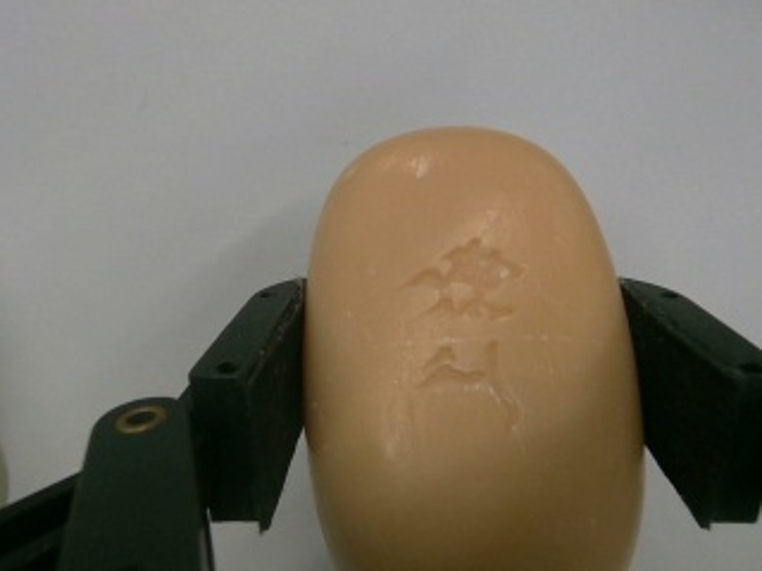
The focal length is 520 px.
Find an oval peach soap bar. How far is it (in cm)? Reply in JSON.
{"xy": [475, 422], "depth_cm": 7.3}
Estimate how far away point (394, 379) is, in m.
0.076
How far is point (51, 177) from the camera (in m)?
0.182
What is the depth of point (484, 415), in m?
0.073
